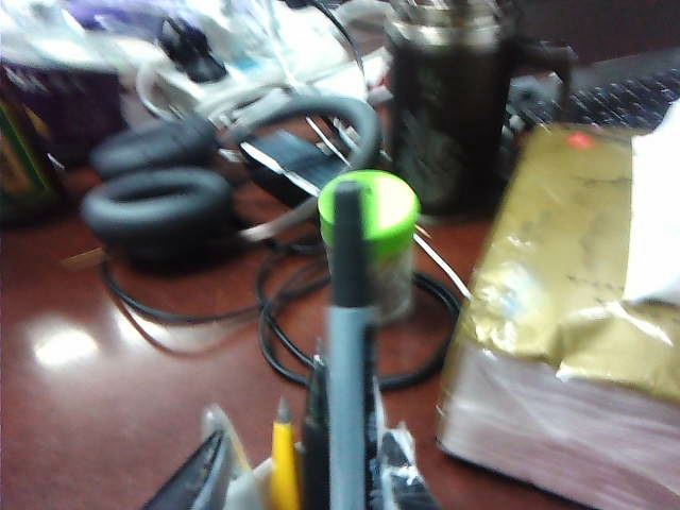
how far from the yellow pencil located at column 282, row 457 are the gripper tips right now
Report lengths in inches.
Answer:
Approximately 0.9 in
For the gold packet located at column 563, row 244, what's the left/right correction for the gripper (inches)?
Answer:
3.7 in to the right
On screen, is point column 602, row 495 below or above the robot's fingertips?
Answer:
Below
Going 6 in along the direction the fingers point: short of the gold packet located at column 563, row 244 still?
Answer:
No
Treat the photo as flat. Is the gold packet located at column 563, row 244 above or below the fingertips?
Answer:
Above
